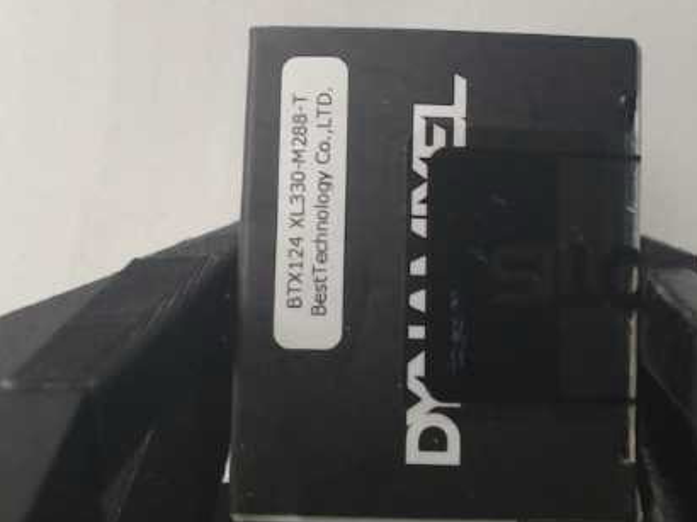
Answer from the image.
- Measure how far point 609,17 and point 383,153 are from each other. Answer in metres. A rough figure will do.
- 0.08m
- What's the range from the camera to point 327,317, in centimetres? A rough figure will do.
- 13cm
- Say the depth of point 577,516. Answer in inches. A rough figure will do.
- 5in
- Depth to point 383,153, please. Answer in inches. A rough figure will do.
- 5in
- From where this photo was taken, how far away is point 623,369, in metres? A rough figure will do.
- 0.13m
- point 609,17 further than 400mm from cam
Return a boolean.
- false
